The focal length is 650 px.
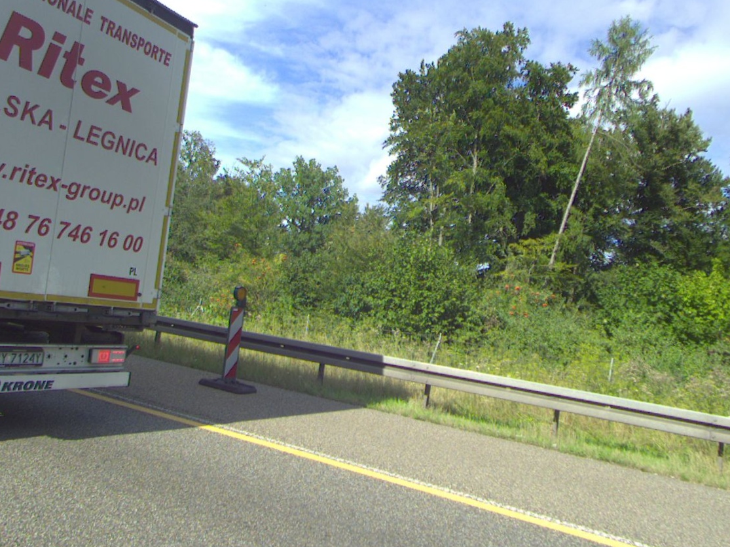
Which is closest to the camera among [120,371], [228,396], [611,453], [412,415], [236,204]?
[120,371]

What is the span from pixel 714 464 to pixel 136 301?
7049 millimetres

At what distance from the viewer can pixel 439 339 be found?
15.6 meters

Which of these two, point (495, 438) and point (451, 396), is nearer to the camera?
point (495, 438)

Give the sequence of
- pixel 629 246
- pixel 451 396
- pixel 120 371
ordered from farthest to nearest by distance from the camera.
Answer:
pixel 629 246
pixel 451 396
pixel 120 371

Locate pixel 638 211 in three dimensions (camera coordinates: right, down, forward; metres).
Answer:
(23.17, -5.09, 56.03)

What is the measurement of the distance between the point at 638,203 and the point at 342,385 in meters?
55.0

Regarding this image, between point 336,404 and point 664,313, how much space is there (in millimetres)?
12622

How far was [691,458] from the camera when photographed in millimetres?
9179

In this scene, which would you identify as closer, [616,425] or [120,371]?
[120,371]

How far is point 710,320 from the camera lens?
17.4 m

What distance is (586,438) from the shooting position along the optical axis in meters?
9.13

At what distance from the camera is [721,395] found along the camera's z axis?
11.9 meters

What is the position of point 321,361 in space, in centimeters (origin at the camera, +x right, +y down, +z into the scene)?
(-74, 141, 1063)

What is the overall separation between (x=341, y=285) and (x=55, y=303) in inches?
652

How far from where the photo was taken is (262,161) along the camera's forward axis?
48547 millimetres

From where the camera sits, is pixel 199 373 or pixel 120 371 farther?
pixel 199 373

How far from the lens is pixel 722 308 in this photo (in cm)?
1790

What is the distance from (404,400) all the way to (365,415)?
1.97 metres

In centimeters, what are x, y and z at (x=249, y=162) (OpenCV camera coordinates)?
(-843, -774, 4710)

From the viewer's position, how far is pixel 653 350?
52.5ft

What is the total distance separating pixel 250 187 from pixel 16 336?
4304 centimetres

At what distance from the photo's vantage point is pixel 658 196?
193 feet
